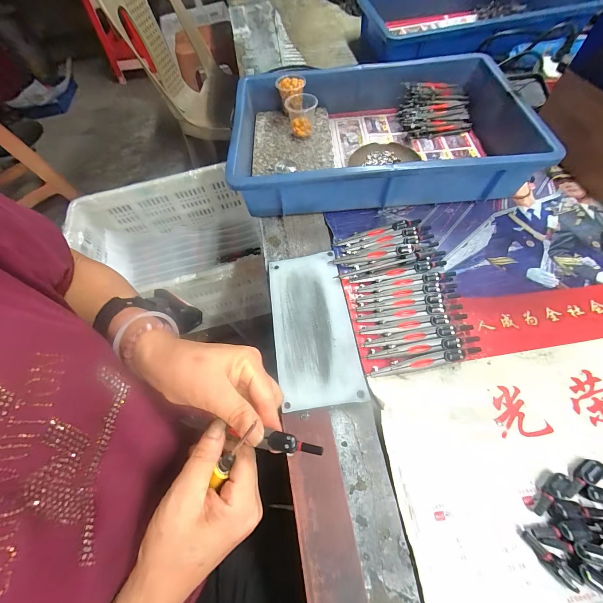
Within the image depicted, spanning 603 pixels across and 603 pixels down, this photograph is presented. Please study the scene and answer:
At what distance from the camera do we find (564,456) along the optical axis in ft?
0.84

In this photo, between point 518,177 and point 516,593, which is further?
point 518,177

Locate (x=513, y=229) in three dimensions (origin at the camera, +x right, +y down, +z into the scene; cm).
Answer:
(30.5, -10.4, 39.1)

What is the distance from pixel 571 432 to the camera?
0.27 metres

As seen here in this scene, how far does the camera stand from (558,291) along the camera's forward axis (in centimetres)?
34.1

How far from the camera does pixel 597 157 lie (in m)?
0.39

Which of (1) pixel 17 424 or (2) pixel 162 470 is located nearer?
(1) pixel 17 424

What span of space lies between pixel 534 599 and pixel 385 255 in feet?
1.12

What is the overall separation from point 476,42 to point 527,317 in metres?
0.60

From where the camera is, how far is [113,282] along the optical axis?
319 mm

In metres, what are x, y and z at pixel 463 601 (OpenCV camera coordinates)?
(0.129, 0.240, 0.216)

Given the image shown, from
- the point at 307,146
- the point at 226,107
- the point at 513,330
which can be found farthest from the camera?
the point at 226,107

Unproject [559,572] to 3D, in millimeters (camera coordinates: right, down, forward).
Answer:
(204, 214, 215)

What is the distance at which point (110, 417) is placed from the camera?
0.692 feet

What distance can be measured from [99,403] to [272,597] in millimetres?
340

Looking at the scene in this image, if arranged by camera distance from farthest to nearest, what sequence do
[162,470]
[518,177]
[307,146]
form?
1. [307,146]
2. [518,177]
3. [162,470]

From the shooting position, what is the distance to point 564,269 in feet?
1.16

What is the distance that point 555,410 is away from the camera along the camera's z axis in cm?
27.9

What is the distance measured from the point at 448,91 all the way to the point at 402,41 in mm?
141

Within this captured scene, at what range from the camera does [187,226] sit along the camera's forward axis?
84.6 centimetres

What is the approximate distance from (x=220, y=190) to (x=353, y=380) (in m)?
0.69

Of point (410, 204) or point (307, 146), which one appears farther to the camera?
point (307, 146)

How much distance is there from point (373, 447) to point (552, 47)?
32.83 inches
